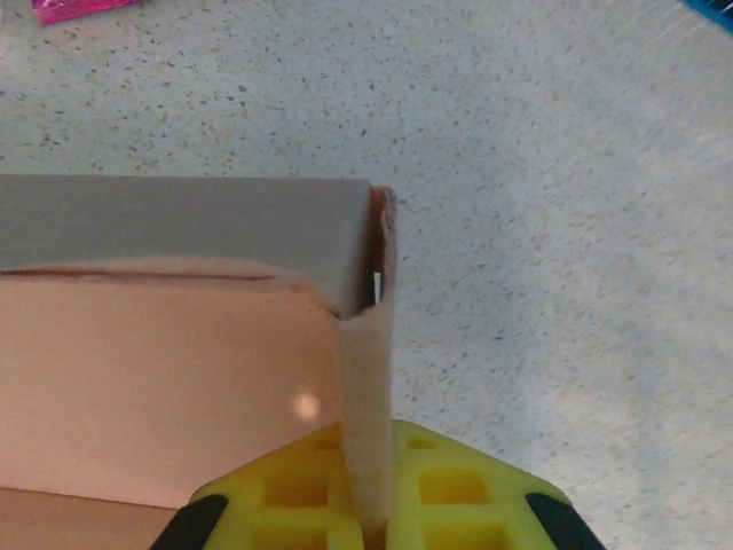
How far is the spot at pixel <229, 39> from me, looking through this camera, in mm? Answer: 248
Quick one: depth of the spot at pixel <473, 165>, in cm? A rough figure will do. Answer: 29
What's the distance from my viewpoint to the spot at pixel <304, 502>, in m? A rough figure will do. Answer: 0.07
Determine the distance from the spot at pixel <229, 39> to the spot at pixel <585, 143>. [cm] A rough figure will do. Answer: 26
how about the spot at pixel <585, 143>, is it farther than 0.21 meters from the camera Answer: Yep
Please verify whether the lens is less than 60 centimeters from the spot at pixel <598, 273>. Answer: Yep
